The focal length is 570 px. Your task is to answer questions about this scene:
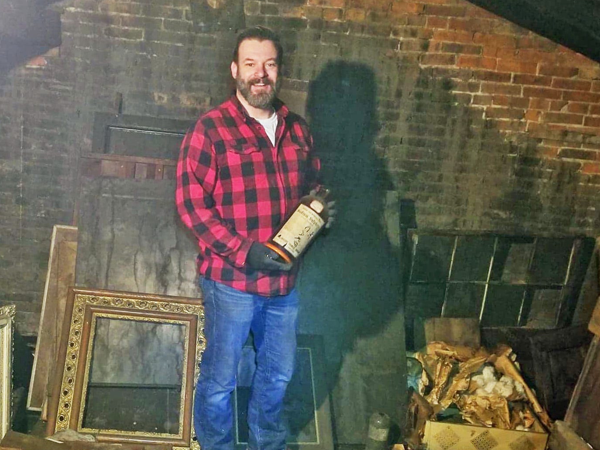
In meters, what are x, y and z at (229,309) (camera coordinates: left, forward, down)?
(0.31, 2.54, 0.38)

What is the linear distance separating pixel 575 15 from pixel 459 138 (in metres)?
0.92

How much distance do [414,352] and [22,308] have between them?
8.32ft

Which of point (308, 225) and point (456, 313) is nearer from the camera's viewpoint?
point (308, 225)

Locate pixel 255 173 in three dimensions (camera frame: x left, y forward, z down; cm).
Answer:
(19, 248, -22)

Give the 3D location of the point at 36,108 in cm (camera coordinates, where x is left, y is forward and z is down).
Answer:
(155, 337, -68)

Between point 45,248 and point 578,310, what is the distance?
141 inches

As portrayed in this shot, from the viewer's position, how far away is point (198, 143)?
7.89 feet

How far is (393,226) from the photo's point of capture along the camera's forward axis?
355 centimetres

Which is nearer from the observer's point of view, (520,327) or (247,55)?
(247,55)

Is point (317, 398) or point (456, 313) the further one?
point (456, 313)

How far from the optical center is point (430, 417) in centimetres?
326

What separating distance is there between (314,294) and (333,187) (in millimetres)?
687

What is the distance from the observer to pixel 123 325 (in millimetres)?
2972

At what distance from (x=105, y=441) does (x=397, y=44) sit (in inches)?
107

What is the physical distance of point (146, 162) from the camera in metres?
3.21

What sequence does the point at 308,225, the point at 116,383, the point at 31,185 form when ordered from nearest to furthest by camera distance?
the point at 308,225 < the point at 116,383 < the point at 31,185

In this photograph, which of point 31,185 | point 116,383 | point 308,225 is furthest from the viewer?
point 31,185

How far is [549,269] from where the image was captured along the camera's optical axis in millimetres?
3962

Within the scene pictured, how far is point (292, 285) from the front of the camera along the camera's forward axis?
2.66m

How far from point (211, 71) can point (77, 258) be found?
1322 mm

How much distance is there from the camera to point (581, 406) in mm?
1990

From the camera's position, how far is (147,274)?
306cm
